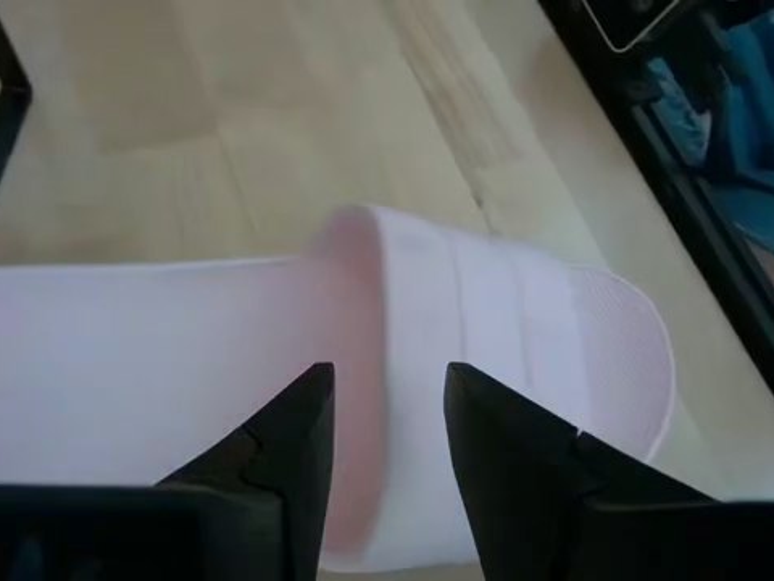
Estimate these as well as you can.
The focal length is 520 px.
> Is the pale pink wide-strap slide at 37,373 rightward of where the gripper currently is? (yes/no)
no
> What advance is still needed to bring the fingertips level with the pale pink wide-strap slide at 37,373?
That'd be 27 millimeters.
